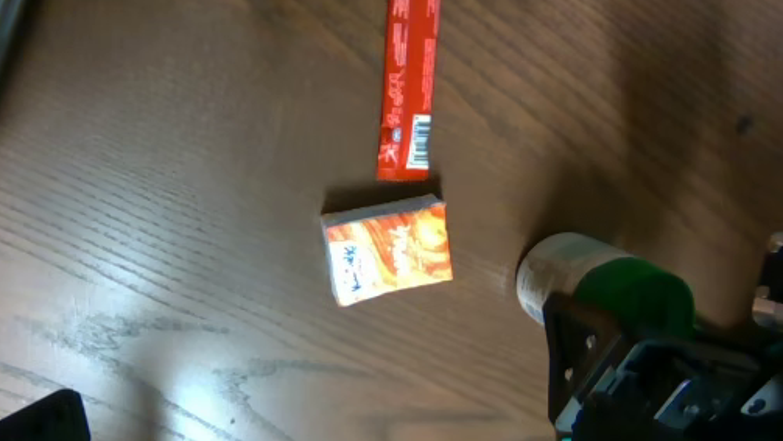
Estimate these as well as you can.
Question: Looking at the picture, what's the actual width of the small orange box at <386, 240>? Roughly is fine.
Answer: It's about 7 cm across.

Question: How far is the bottle from where the picture was taken? Roughly is fine.
Answer: Somewhere near 31 cm.

Question: What is the distance between the small orange box at <386, 240> and the red stick pack at <396, 114>, measured point to point? Roughly is fine.
Answer: Just about 7 cm.

